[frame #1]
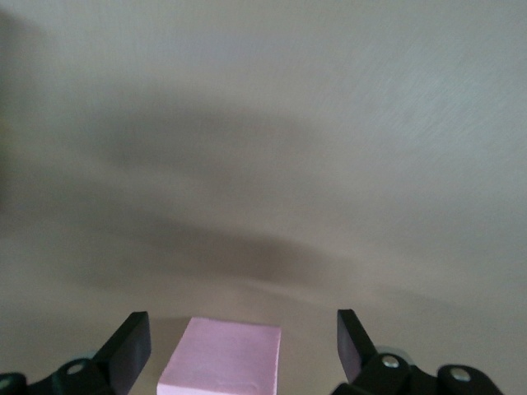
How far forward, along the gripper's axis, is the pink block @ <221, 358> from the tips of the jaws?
Around 26 millimeters.
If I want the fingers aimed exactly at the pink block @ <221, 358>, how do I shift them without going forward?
Left 16 millimeters, down 41 millimeters.
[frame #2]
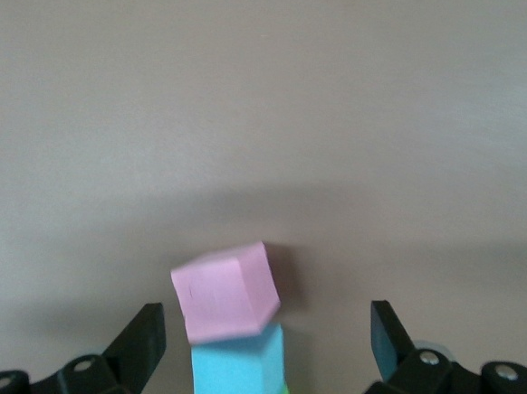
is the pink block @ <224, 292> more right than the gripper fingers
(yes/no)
No.
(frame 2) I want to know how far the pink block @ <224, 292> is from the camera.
Around 270 millimeters.
